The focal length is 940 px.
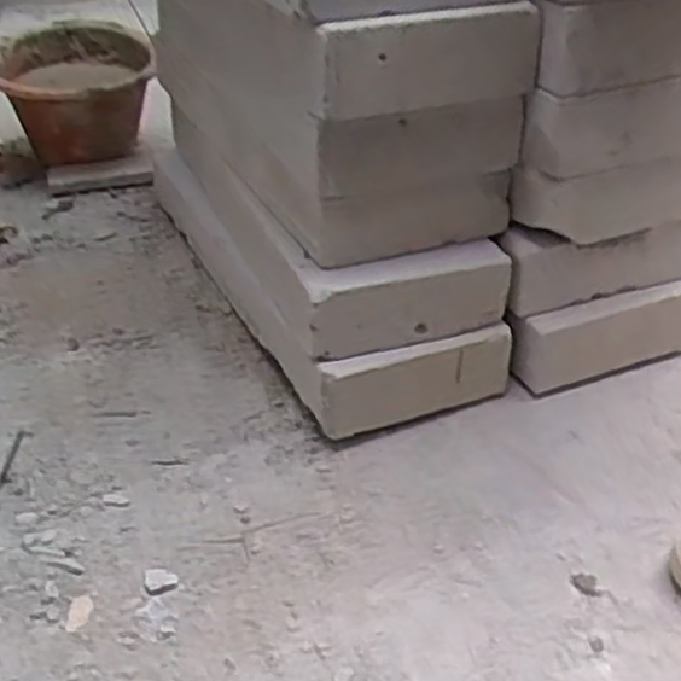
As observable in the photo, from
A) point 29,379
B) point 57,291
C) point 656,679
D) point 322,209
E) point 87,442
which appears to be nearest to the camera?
point 656,679

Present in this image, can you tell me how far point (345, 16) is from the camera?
0.755 metres

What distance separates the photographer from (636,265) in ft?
3.140

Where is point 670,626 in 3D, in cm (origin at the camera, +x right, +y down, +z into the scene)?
(26.0, 22.5, 74.0)

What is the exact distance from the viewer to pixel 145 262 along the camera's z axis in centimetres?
128.9

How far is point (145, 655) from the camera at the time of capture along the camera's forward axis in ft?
2.414

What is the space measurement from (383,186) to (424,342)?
0.160 meters

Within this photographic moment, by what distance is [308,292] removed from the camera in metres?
0.858

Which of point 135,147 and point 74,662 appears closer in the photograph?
point 74,662

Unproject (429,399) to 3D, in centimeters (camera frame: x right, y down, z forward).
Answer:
(8.8, 5.8, 93.5)

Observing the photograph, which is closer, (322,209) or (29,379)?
(322,209)

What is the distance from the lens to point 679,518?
0.827 metres

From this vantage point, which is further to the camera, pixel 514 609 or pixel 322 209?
pixel 322 209

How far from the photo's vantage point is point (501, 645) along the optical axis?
28.62 inches

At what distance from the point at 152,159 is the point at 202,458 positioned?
27.68 inches

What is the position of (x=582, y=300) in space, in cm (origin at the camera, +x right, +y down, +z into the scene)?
(24.7, -4.1, 96.0)

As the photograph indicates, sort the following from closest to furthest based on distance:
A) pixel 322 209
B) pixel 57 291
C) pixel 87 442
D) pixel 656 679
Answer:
1. pixel 656 679
2. pixel 322 209
3. pixel 87 442
4. pixel 57 291

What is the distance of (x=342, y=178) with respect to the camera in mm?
829

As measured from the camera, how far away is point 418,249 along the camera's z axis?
910mm

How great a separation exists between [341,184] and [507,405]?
0.296 meters

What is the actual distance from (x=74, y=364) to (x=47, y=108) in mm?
614

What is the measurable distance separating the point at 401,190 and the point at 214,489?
329 mm

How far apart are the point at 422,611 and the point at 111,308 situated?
1.961 feet
